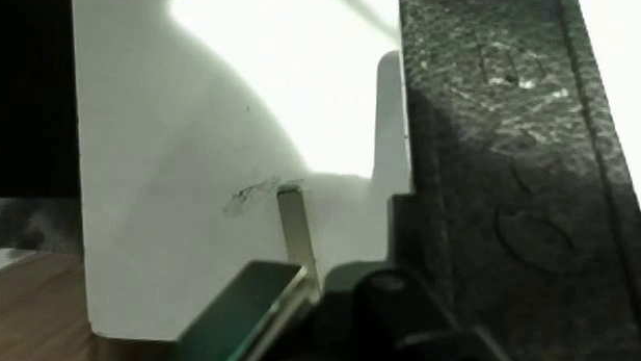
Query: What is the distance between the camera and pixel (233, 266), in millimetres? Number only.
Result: 321
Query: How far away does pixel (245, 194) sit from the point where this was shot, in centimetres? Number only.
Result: 31.6
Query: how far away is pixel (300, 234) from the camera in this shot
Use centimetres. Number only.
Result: 31.0
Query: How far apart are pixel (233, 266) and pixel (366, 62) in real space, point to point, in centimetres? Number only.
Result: 10.0
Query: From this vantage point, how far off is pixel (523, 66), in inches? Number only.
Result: 6.8
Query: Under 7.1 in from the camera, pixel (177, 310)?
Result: No
